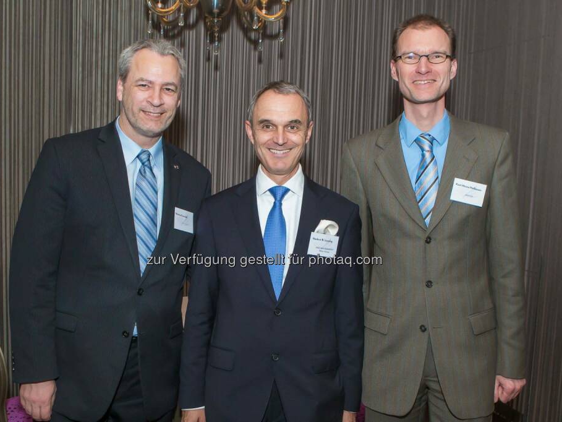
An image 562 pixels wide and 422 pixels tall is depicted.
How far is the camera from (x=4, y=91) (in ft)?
11.0

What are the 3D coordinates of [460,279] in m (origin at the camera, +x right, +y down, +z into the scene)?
(0.61, 0.23, 1.95)

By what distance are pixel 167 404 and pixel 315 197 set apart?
3.01 ft

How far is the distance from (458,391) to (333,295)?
0.53 meters

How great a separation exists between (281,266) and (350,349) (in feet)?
1.18

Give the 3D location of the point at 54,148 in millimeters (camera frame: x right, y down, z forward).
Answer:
(-768, -210, 1921)

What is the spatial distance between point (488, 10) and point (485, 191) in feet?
7.77

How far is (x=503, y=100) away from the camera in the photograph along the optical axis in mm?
3637

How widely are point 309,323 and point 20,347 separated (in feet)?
3.17

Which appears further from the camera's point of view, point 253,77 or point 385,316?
point 253,77

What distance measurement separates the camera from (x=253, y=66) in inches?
173

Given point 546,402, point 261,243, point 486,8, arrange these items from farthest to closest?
point 486,8 → point 546,402 → point 261,243

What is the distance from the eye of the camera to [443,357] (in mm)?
1940

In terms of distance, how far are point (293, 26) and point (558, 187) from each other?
2308mm

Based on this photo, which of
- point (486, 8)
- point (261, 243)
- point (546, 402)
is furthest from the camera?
point (486, 8)

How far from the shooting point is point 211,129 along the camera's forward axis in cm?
437

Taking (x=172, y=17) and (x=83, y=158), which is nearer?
(x=83, y=158)

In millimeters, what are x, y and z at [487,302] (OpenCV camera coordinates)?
(715, 316, 1993)

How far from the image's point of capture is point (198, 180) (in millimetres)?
2227

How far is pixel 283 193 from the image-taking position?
76.2 inches

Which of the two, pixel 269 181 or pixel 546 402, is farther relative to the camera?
pixel 546 402

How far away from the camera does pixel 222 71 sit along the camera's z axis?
4.36 m

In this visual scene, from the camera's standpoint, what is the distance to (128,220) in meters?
1.94
